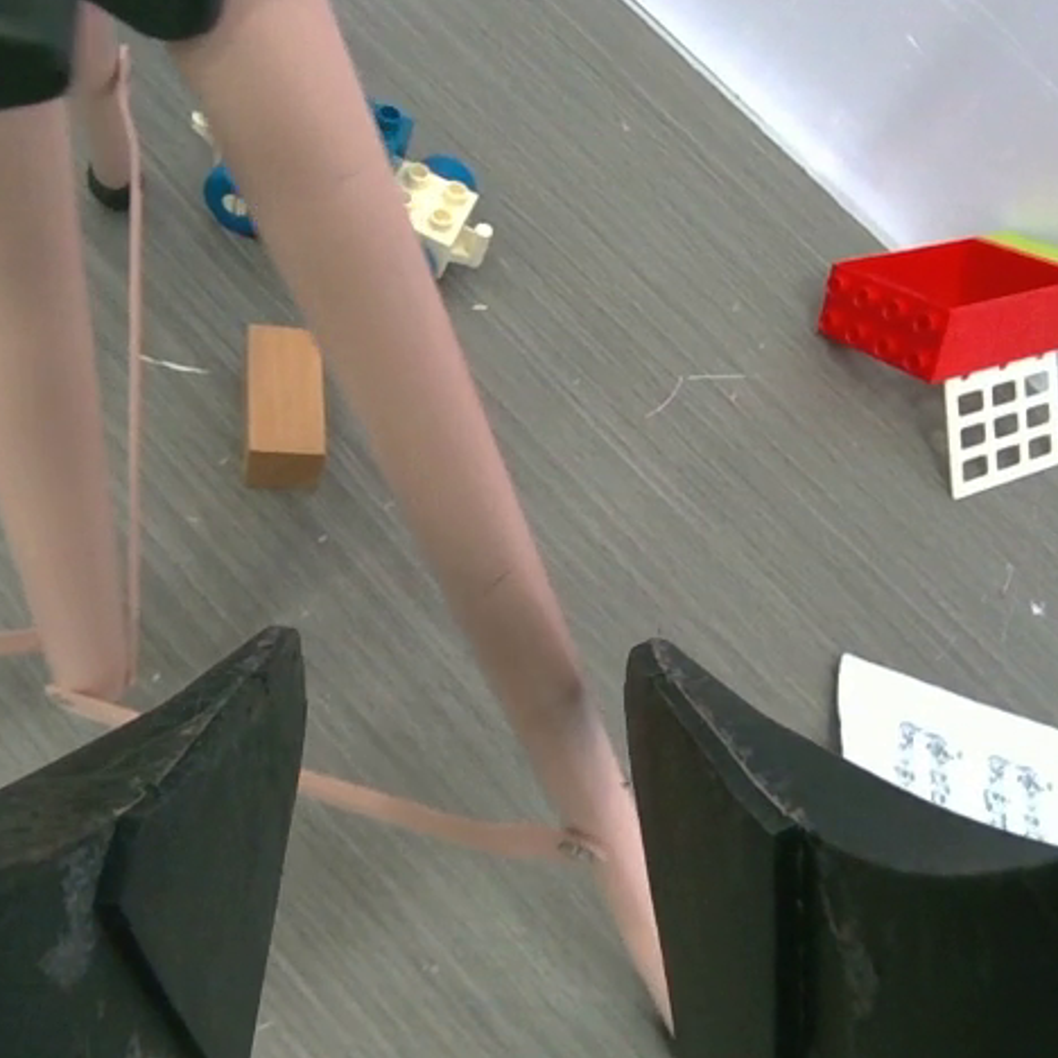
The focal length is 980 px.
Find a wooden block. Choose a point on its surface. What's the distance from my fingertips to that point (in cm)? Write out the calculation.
Where the fingertips would meet: at (461, 660), depth: about 14.9 cm
Wooden block: at (283, 403), depth: about 31.9 cm
Ahead = object depth - fingertip depth = 31.9 - 14.9 = 17.0 cm
Right of the fingertips: about -6.1 cm
Down from the fingertips: about -6.3 cm
Straight-line distance = sqrt(ahead^2 + right^2 + down^2) = sqrt(17.0^2 + (-6.1)^2 + (-6.3)^2) = 19.1 cm
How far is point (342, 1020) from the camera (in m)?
0.266
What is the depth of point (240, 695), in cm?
11.6
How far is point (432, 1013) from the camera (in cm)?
27.3
